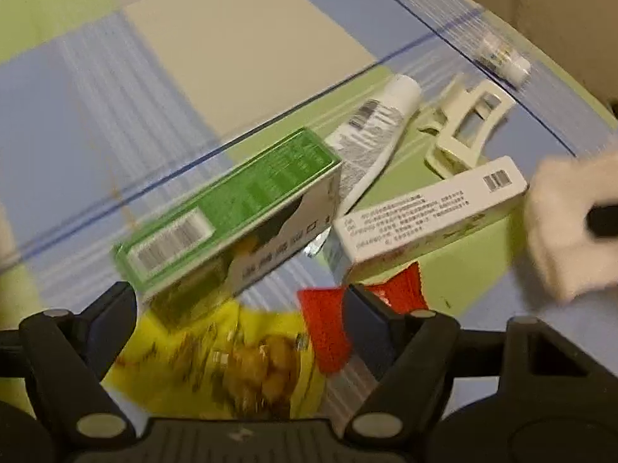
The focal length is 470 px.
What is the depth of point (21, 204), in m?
0.266
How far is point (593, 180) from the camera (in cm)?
18.7
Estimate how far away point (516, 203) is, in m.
0.244
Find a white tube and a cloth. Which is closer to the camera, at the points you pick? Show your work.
White tube: at (366, 139), depth ≈ 27.9 cm
Cloth: at (574, 261), depth ≈ 18.1 cm
Depths: 18.1 < 27.9
Answer: cloth
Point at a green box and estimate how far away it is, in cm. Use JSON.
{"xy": [247, 222], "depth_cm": 19.8}
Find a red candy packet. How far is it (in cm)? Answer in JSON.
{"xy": [402, 293], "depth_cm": 21.6}
